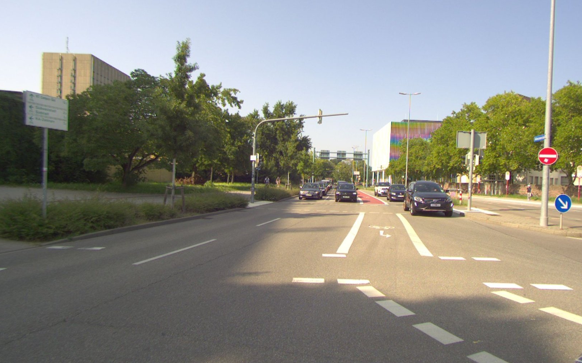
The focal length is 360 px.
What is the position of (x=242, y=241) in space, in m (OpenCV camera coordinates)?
(-1.20, 1.43, 8.90)

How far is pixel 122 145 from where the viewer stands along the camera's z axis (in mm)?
24771

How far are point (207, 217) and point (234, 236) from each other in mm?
5014

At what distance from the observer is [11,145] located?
2438 centimetres

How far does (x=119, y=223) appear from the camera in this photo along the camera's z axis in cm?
1075

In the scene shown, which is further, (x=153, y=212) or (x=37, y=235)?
(x=153, y=212)

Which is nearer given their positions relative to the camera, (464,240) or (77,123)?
(464,240)

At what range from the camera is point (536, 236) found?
10062mm

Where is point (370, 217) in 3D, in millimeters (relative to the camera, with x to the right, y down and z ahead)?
(3488, 1505, 15553)

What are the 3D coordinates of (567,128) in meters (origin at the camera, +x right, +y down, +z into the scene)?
(36.42, -6.76, 46.29)

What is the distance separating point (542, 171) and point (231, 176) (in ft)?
219

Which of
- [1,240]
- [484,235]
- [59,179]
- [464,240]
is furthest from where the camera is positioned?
[59,179]

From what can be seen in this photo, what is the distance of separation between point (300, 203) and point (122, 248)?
1657 cm

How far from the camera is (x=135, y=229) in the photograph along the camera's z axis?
1085 cm

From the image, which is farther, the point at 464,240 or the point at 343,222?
the point at 343,222

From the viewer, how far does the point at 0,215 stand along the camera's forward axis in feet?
27.1

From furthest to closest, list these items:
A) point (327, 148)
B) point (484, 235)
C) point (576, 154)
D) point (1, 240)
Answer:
point (327, 148) > point (576, 154) > point (484, 235) > point (1, 240)

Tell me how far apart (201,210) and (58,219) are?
651cm

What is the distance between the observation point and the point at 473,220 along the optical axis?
14.7 meters

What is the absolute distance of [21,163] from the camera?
25846 millimetres

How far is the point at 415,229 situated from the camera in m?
11.6

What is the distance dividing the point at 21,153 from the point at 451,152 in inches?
2669

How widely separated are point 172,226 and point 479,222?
37.6ft
